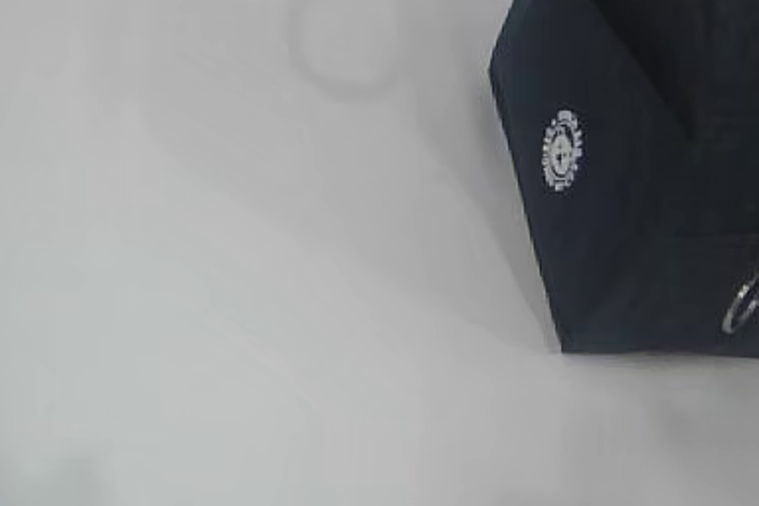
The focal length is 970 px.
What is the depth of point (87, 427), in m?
0.406
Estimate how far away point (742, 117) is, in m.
0.309
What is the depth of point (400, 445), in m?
0.404
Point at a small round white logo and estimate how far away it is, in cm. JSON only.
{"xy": [566, 149], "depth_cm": 41.0}
